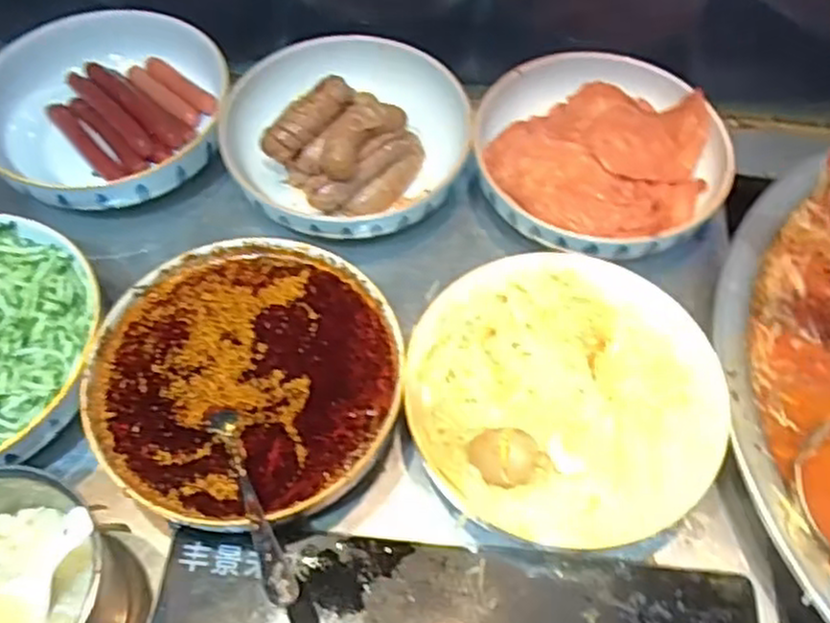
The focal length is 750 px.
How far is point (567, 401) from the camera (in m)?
0.53
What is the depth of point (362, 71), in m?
0.65
